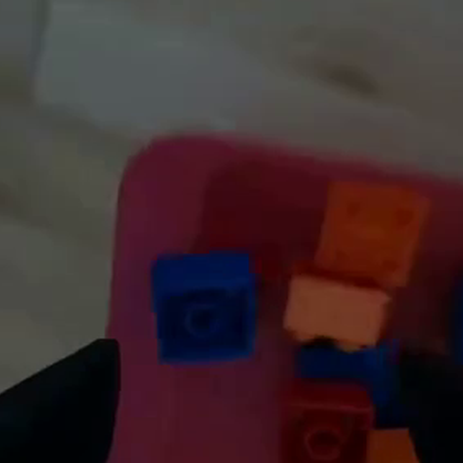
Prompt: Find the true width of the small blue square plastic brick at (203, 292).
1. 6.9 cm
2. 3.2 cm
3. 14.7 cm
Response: 2

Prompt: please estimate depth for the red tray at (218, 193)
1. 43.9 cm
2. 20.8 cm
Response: 2

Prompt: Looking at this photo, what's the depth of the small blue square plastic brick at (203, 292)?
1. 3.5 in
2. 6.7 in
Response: 2

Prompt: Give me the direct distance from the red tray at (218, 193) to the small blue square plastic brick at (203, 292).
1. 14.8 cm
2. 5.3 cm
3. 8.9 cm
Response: 2

